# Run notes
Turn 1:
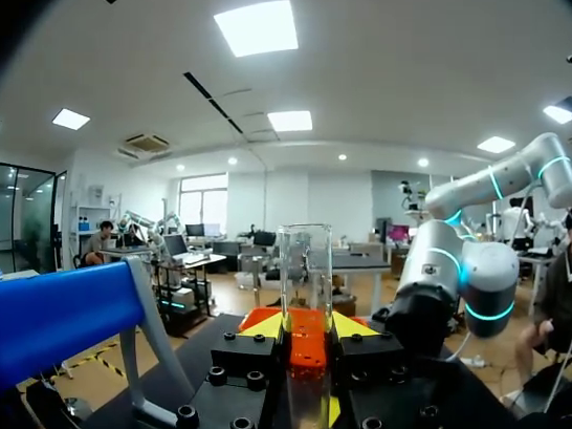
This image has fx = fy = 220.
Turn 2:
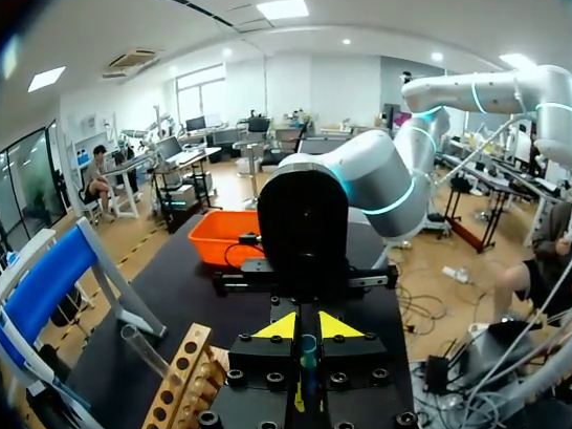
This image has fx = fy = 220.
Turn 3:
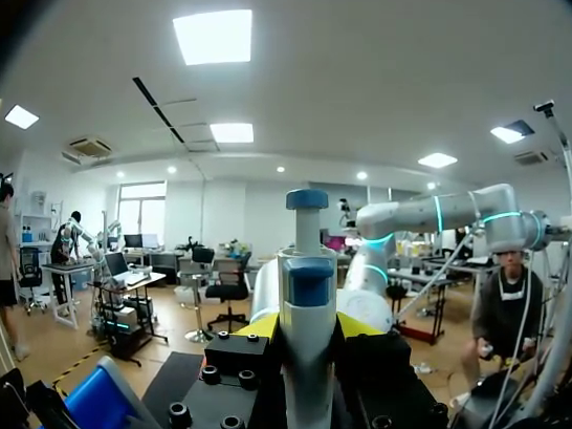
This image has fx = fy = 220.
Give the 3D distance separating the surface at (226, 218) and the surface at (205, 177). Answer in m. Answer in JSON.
{"result_m": 1.12}
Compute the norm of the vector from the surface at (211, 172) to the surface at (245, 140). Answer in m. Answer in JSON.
{"result_m": 1.80}
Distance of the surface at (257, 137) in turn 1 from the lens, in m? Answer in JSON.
{"result_m": 3.77}
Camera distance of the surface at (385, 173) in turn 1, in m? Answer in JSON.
{"result_m": 5.10}
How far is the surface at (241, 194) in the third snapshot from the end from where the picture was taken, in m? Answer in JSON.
{"result_m": 5.49}
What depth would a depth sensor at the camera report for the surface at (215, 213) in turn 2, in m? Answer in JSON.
{"result_m": 0.64}
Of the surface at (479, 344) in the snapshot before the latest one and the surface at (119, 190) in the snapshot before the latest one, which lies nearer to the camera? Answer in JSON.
{"result": "surface at (479, 344) in the snapshot before the latest one"}
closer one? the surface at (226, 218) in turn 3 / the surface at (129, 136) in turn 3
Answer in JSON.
{"result": "surface at (129, 136) in turn 3"}
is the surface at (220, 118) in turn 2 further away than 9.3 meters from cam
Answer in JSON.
{"result": false}
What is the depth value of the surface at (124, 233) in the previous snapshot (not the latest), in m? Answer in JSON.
{"result_m": 2.30}
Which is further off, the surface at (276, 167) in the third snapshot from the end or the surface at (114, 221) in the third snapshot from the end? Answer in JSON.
{"result": "surface at (276, 167) in the third snapshot from the end"}
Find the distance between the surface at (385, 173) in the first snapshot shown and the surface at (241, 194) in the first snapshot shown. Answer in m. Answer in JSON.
{"result_m": 3.61}
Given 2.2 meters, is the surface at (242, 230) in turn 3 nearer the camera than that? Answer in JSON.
{"result": false}
